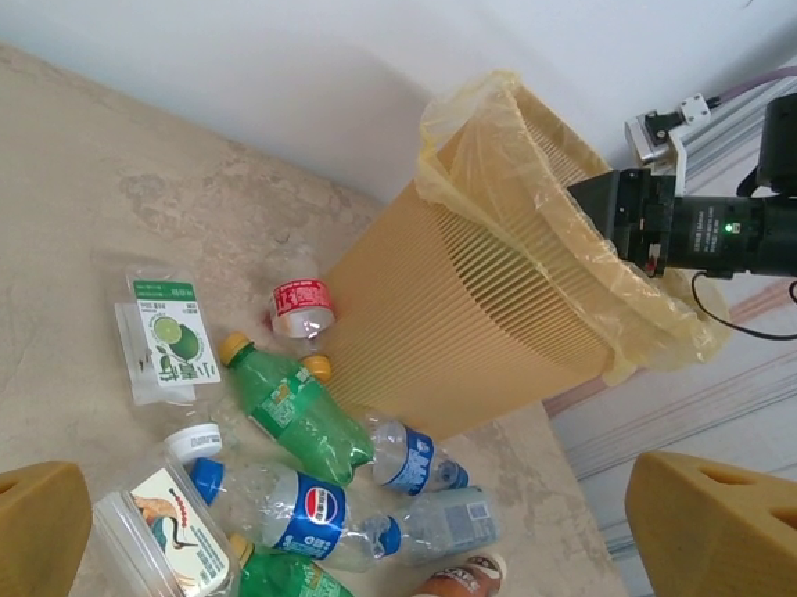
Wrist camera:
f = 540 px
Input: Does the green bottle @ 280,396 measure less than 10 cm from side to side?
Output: Yes
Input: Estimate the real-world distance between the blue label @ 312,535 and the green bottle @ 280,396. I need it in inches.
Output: Around 4.3 in.
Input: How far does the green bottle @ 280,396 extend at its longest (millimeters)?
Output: It's 156 mm long.
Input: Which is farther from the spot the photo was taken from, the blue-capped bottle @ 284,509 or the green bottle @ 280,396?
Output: The green bottle is the farther one.
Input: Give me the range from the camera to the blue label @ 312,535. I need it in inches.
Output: Around 15.2 in.
